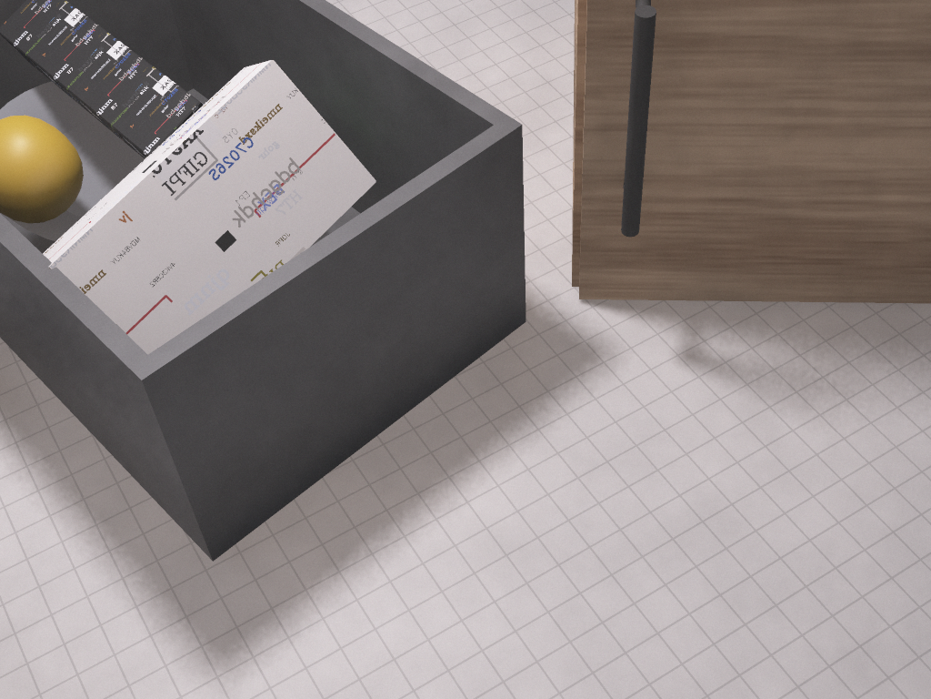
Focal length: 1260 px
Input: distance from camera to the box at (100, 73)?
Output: The box at (100, 73) sits about 79cm away.
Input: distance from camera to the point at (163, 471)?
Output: The point at (163, 471) sits about 70cm away.
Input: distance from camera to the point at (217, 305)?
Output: The point at (217, 305) sits about 70cm away.
